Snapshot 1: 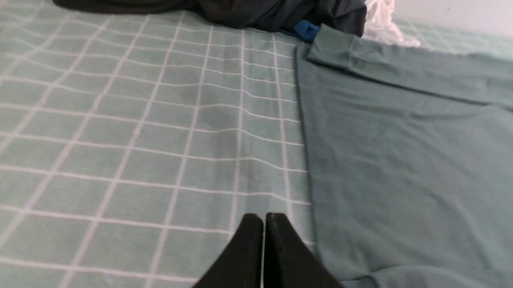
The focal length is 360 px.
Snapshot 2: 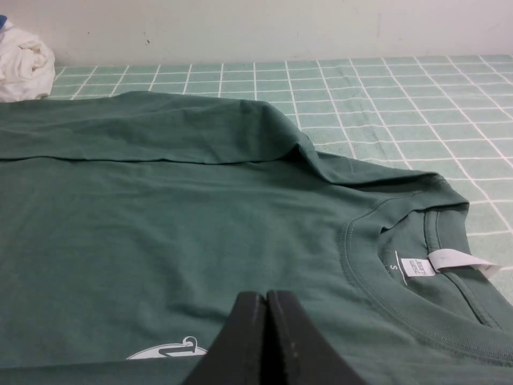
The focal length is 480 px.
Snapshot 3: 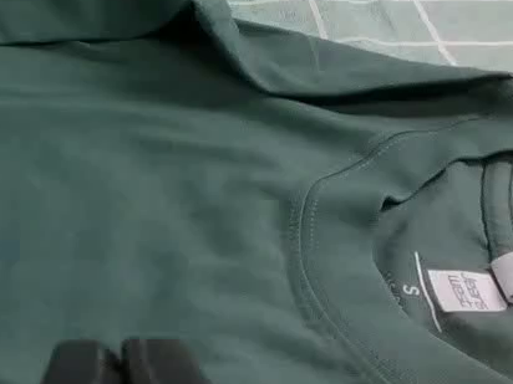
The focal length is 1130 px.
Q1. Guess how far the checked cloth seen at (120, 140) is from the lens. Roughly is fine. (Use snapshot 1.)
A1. 320 mm.

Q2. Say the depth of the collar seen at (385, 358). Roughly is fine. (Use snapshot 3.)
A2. Around 335 mm.

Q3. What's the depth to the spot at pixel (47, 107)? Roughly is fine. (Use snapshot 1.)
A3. About 337 mm from the camera.

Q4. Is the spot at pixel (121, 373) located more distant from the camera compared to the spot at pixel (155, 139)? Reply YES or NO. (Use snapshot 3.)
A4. NO

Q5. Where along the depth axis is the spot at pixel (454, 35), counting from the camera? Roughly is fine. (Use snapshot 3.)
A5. I'd estimate 493 mm.

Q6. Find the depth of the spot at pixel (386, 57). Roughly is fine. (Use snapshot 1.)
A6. Roughly 566 mm.

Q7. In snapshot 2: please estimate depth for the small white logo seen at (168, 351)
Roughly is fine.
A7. Depth: 287 mm.

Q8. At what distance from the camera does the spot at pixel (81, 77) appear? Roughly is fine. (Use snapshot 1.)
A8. Roughly 386 mm.

